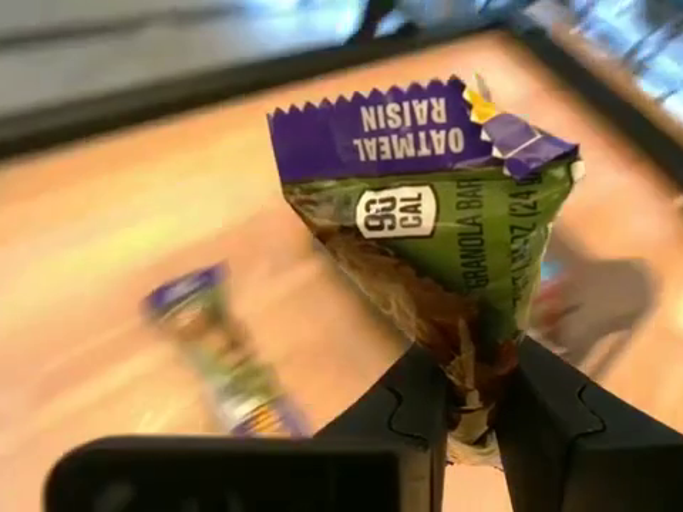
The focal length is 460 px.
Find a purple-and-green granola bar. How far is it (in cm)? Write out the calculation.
Pixel: (426, 214)
Edge pixels: (361, 286), (562, 140)
Size in the image = √((562 - 361)² + (286 - 140)²) = 248 px
Physical size ≈ 3.8 cm
Depth = focal length · physical size / size in the image = 460 · 3.8 / 248 = 7.0 cm
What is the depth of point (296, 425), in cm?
24.4
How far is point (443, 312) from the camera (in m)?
0.07
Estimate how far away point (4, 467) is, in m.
0.20
